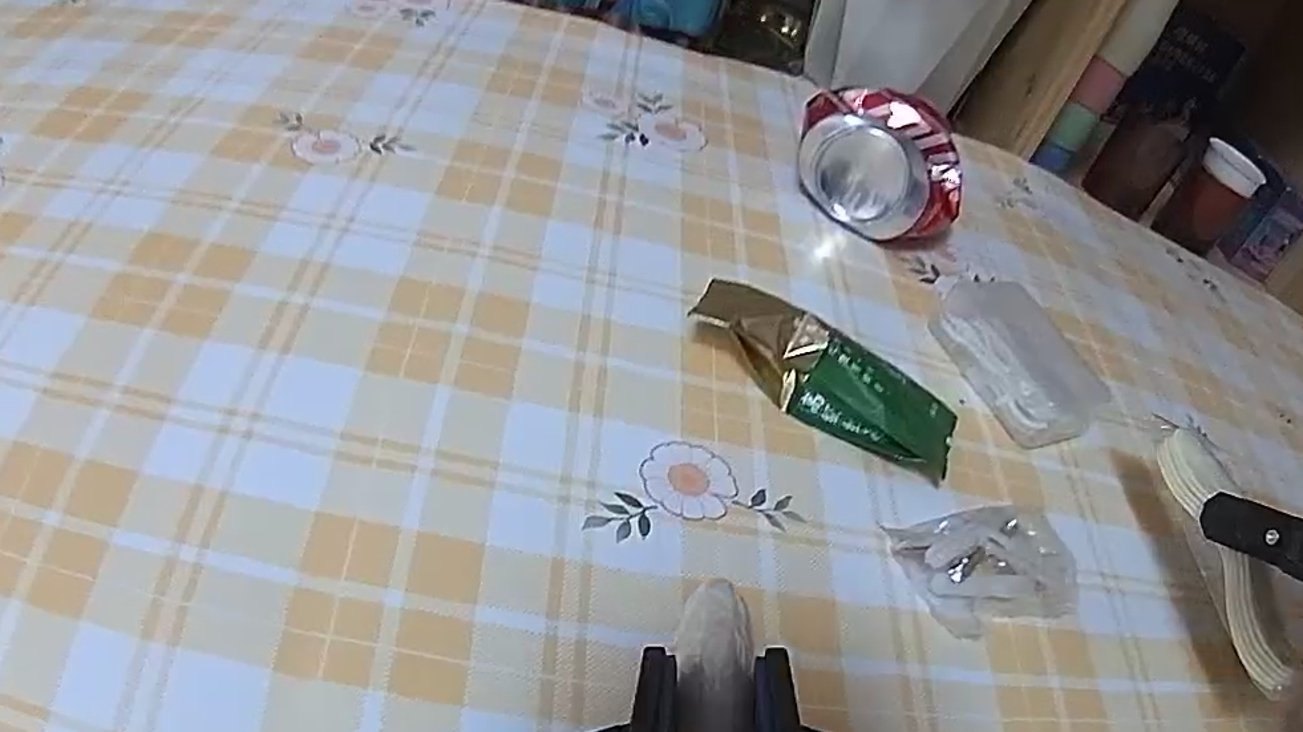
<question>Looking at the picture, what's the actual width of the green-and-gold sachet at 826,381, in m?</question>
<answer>0.036 metres</answer>
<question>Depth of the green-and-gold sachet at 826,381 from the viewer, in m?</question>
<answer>0.291 metres</answer>
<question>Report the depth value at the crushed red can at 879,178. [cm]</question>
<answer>36.5 centimetres</answer>
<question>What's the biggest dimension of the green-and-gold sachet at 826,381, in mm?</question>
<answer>111 millimetres</answer>
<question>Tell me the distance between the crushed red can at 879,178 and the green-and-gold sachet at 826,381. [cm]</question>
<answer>13.4 centimetres</answer>
